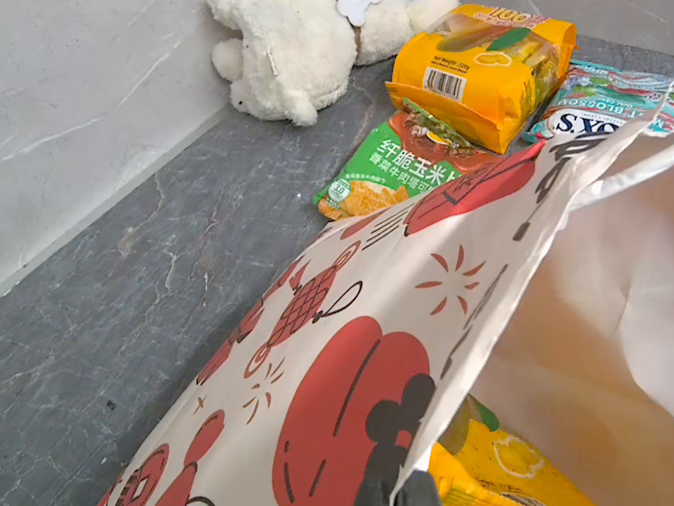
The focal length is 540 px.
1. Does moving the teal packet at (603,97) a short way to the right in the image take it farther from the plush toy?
Yes
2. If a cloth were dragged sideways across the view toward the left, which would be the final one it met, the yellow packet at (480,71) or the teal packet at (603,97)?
The yellow packet
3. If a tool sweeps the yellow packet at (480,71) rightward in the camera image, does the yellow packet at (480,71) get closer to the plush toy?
No
